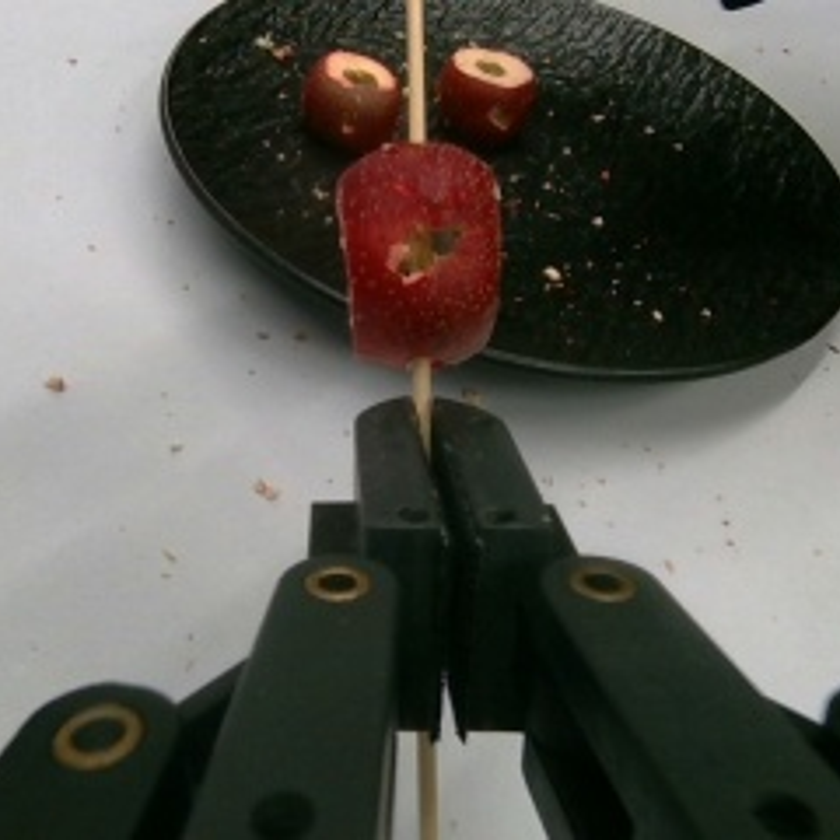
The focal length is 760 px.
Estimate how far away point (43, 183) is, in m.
0.215
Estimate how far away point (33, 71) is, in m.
0.249
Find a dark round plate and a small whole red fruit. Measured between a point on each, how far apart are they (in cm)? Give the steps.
Dark round plate: pixel (680, 225), depth ≈ 22.8 cm
Small whole red fruit: pixel (351, 89), depth ≈ 21.7 cm
Gap in the image plane ≈ 10.6 cm
Depth gap = 22.8 - 21.7 = 1.1 cm
Total distance = √(gap in the image plane² + depth gap²) = √(10.6² + 1.1²) = 10.7 cm
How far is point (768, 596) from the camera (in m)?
0.163
